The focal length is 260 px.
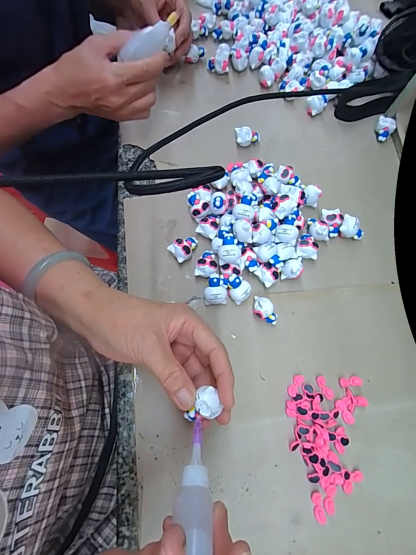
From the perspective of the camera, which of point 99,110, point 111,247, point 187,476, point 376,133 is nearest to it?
point 187,476

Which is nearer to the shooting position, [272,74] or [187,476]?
[187,476]

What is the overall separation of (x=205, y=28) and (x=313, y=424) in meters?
0.580

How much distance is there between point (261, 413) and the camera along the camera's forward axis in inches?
10.74

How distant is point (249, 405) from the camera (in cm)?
27.5

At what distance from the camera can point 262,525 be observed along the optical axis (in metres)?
0.247

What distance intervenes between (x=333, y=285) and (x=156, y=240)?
0.730ft

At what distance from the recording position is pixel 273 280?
0.301 m

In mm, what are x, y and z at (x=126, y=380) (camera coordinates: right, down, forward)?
(-87, 109, 279)

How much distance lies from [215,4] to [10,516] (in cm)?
67.7

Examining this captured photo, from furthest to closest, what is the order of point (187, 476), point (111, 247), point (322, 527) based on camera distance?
point (111, 247), point (322, 527), point (187, 476)

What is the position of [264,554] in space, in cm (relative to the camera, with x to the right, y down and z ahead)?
(5.2, 25.3, 24.1)

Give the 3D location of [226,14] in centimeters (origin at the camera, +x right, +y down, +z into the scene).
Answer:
(3.1, -44.3, 44.4)

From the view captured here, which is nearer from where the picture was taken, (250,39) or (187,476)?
(187,476)

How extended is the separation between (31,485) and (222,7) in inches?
26.02

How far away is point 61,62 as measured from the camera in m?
0.284

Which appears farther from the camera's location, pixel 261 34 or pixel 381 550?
pixel 261 34

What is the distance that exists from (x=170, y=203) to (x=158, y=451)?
274 mm

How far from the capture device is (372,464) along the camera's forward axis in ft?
0.869

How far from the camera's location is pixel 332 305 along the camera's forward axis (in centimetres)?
31.0

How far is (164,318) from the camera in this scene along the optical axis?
0.712 ft

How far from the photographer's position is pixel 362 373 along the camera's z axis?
289 mm

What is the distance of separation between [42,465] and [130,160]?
0.337m
